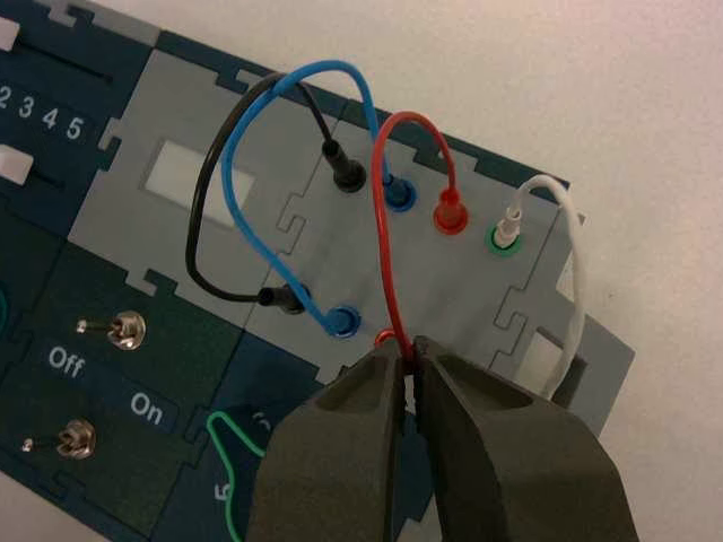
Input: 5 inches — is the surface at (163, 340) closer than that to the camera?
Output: No.
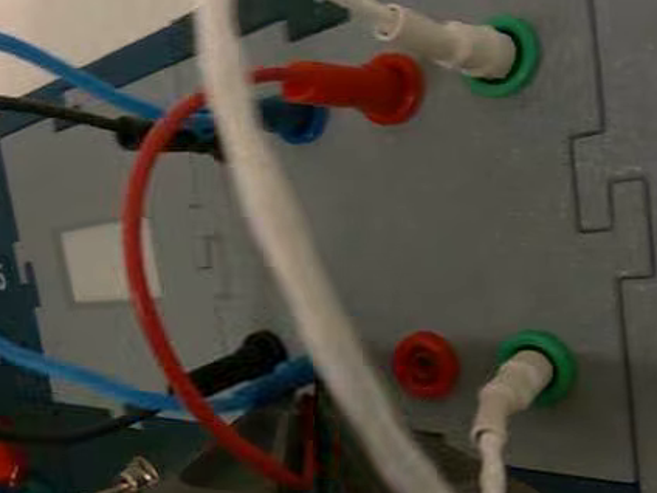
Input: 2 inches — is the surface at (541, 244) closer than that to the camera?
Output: No.
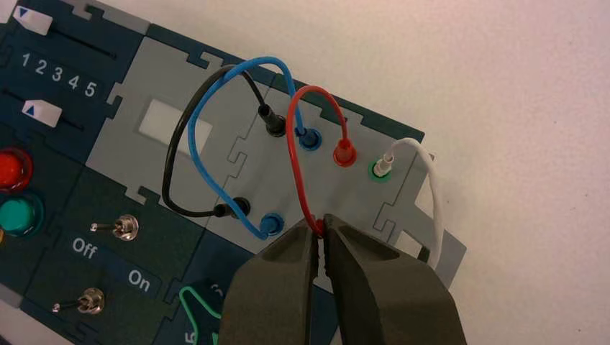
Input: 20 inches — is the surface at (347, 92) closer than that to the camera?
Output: Yes.
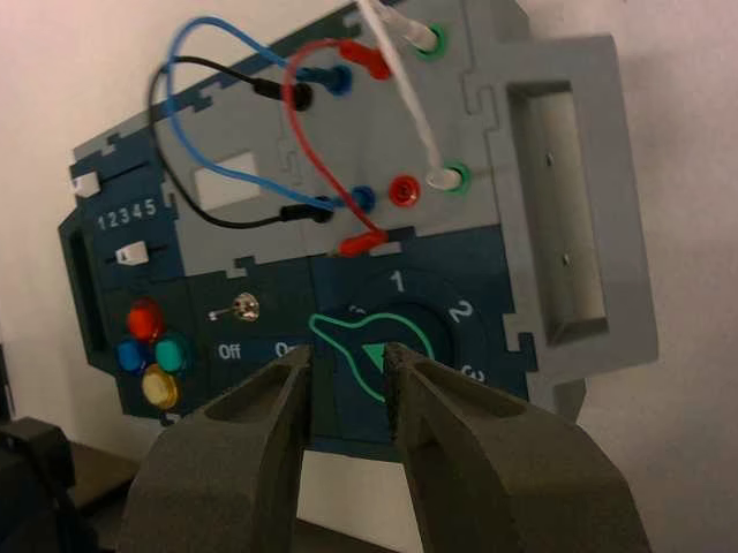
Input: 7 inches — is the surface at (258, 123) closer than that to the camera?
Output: No.
